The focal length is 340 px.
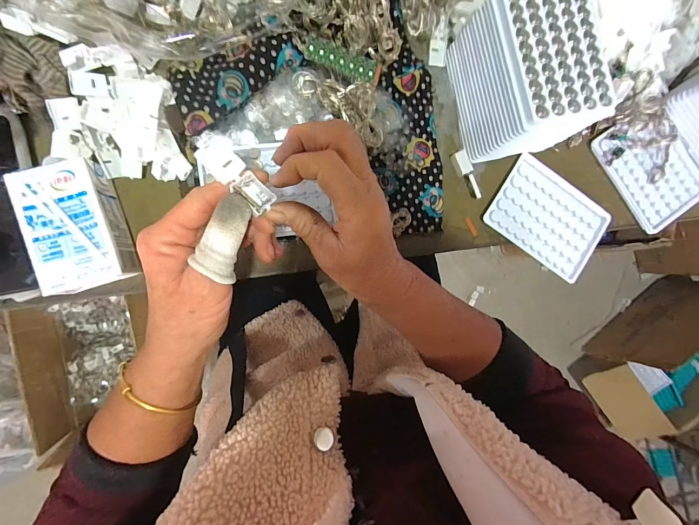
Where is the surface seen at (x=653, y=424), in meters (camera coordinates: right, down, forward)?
(0.904, 0.481, 1.010)

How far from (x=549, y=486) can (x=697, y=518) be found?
1424mm

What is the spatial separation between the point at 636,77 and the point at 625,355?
934 millimetres

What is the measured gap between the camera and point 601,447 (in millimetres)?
247

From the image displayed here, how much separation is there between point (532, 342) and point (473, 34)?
41.67 inches

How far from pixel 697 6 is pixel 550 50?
0.907ft

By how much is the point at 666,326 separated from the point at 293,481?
4.053ft

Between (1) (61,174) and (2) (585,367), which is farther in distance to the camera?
(2) (585,367)

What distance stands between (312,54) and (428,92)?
0.132 meters

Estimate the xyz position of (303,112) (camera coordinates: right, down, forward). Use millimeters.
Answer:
(-47, -154, 348)

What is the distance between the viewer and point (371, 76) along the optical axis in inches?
13.01

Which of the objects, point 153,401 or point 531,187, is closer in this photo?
point 153,401

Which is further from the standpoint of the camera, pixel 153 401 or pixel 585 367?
pixel 585 367

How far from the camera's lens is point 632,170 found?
39.6cm

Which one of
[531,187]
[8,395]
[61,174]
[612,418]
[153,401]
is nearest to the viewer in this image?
[153,401]

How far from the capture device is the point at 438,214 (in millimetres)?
369

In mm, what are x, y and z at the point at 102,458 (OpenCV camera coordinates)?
(-174, 138, 239)

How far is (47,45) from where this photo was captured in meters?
0.305

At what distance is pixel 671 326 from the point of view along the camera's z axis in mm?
989

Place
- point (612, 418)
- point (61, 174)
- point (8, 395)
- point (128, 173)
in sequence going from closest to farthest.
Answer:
1. point (61, 174)
2. point (128, 173)
3. point (8, 395)
4. point (612, 418)

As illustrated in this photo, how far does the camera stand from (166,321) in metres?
0.215

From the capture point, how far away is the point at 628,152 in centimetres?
39.6

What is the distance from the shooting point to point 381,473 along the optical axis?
0.240 meters
